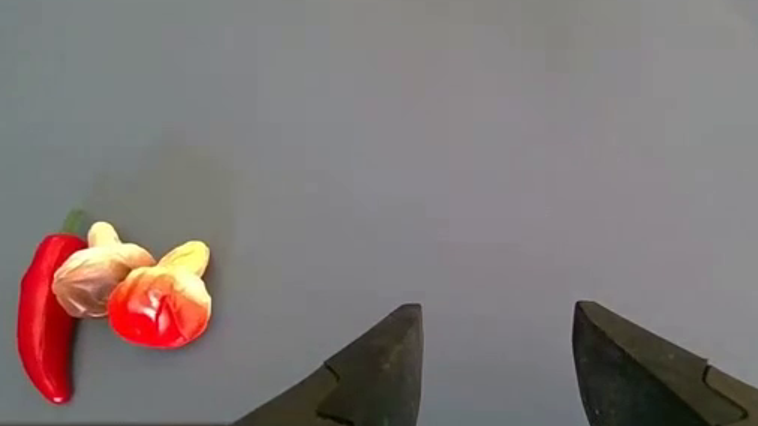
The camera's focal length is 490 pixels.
Relative to my fingers, the red chilli at pixel (44,321) is on my left.
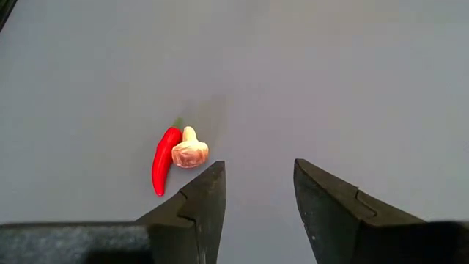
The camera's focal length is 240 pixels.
Relative to my fingers, the whitish mushroom at pixel (190,152) is on my left.
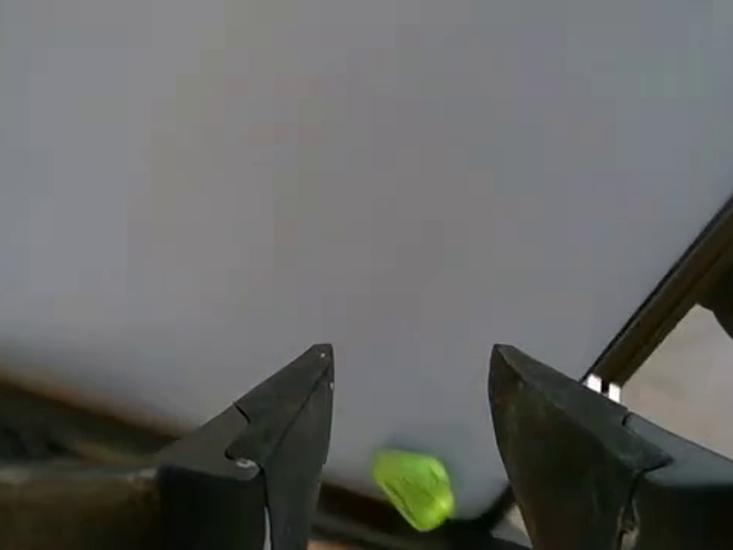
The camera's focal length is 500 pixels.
Relative to my fingers, the black frame rail at pixel (713,262) is on my right.
